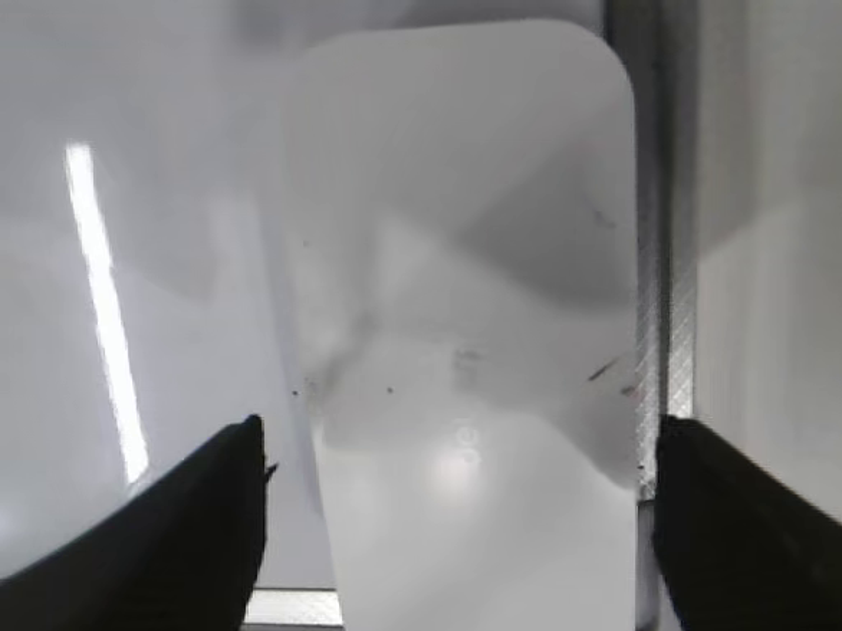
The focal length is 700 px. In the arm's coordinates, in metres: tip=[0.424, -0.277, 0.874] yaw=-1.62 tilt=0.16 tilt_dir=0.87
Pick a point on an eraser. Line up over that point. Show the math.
Eraser: pixel (469, 360)
Spot straight below the gripper: (467, 413)
Error right in the image: about -0.001 m
Error up in the image: about 0.011 m
Image right, in the arm's axes = (cos(yaw), sin(yaw)) = (cos(-1.62), sin(-1.62)) = (-0.049, -0.999)
Image up, in the arm's axes = (-sin(yaw), cos(yaw)) = (0.999, -0.049)
Move = error right * image right + error up * image up = -0.001 * (-0.049, -0.999) + 0.011 * (0.999, -0.049) = (0.011, 0.000) m
Target = tip + move = (0.424, -0.277) + (0.011, 0.000) = (0.435, -0.277) m
Distance to move = sqrt(0.011^2 + 0.000^2) = 0.011 m
Already lined up (within 0.02 m)? 0.011 < 0.02, so yes
